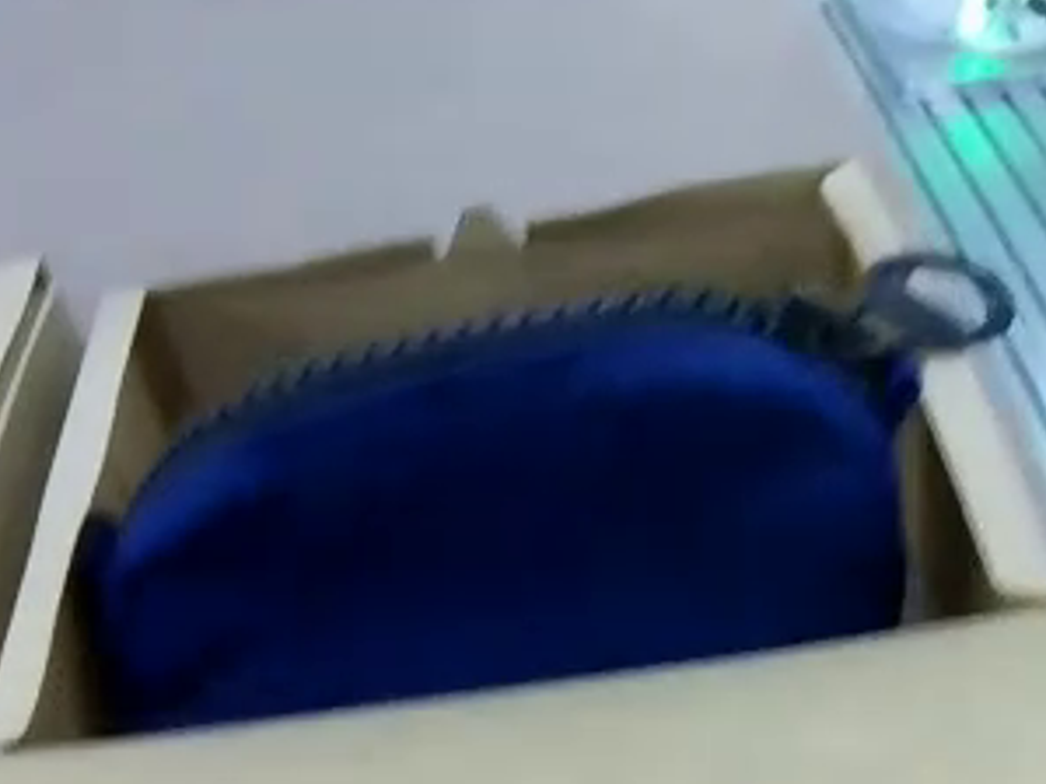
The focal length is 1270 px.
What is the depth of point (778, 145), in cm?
53.5
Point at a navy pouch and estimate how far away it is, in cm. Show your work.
Location: (641, 477)
Edge pixels: (83, 558), (894, 444)
Span in pixels = √((894 − 83)² + (558 − 444)²) = 819 px
True span ≈ 20.4 cm
Depth = focal length × true span ÷ span in pixels = 1270 × 20.4 ÷ 819 = 31.6 cm
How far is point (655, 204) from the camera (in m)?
0.379
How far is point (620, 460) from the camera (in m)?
0.290
